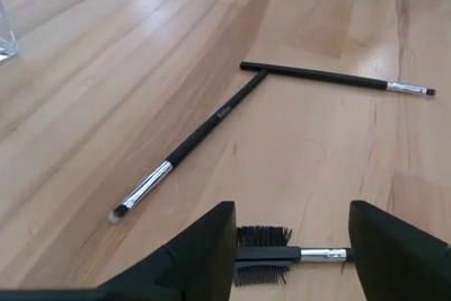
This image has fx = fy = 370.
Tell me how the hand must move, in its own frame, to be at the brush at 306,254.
0.9 cm right, then 4.0 cm down, then 4.0 cm forward
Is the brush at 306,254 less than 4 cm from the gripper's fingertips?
Nope
